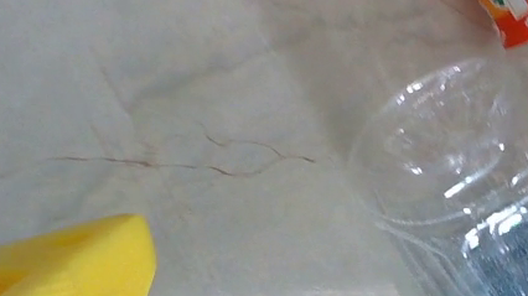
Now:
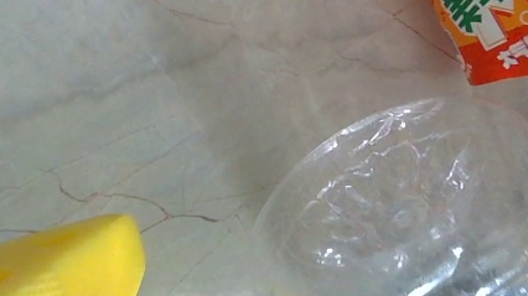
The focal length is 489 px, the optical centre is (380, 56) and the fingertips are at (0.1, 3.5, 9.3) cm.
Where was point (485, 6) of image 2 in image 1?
out of view
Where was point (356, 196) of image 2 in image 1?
[422, 131]
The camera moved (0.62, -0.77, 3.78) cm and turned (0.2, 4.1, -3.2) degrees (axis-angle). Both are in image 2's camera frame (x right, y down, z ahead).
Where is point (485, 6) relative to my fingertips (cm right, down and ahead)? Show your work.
In image 1: out of view, so can't triangulate
Depth by eye: about 11.7 cm
Right of the camera = (x - centre x) * depth / focal length = (485 - 380) * 11.7 / 489 = 2.5 cm
Down from the camera = (y - centre y) * depth / focal length = (6 - 56) * 11.7 / 489 = -1.2 cm
Offset = (right, down, depth) - fingertips = (2.5, -1.2, 11.7) - (0.1, 3.5, 9.3) = (2.4, -4.7, 2.4) cm
If I closed now, would that point be between the fingertips? no
